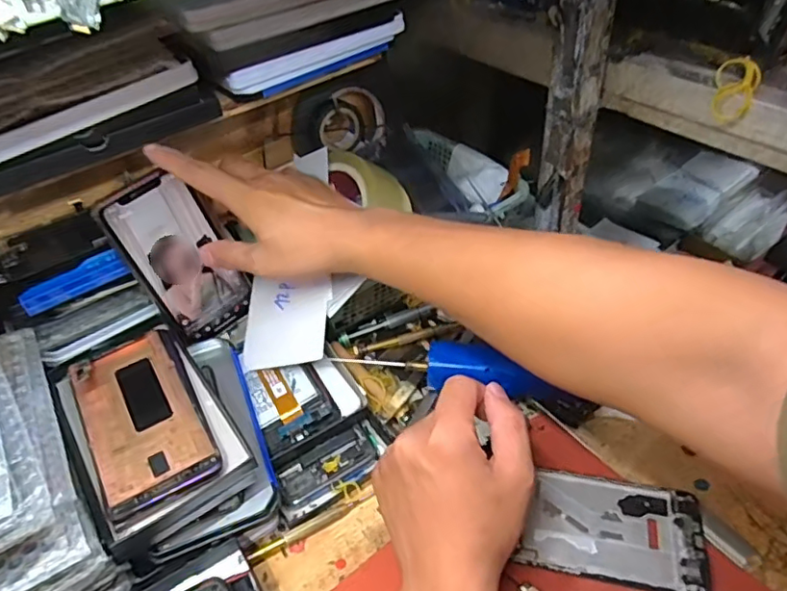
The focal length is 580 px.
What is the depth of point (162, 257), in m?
0.477
